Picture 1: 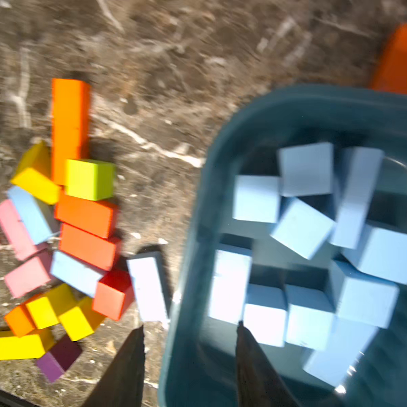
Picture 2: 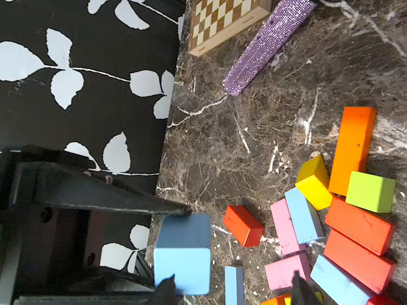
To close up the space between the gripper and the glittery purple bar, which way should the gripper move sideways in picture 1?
left

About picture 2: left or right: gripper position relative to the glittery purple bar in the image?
left

